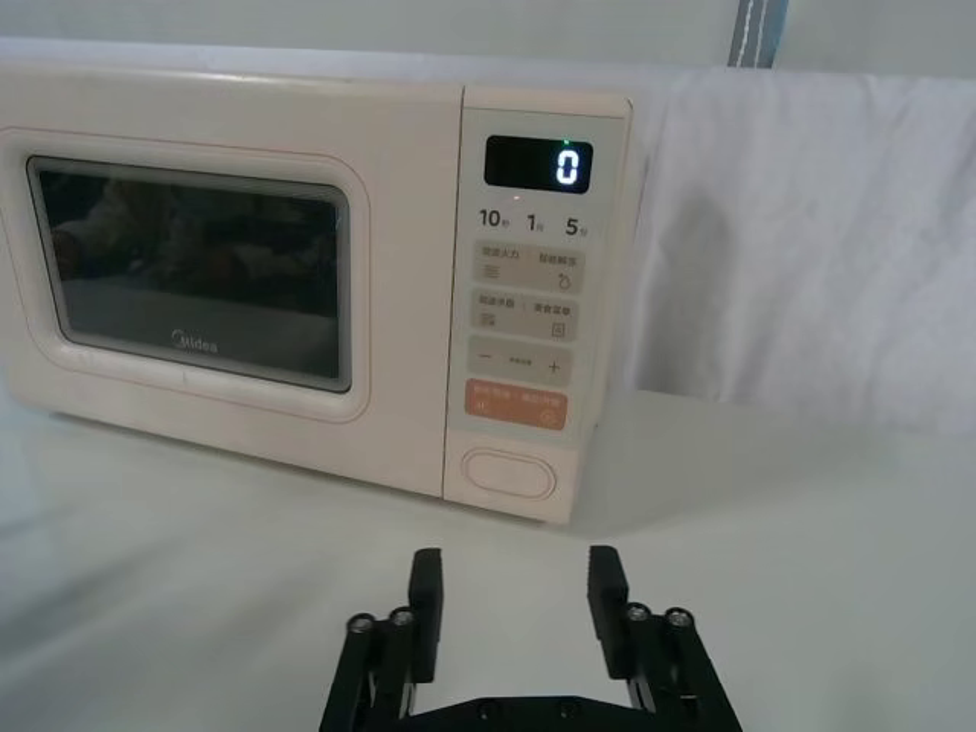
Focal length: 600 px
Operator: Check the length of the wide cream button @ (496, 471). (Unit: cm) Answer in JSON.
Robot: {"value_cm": 5.6}
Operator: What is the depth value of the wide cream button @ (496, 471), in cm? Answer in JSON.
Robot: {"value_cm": 35.9}
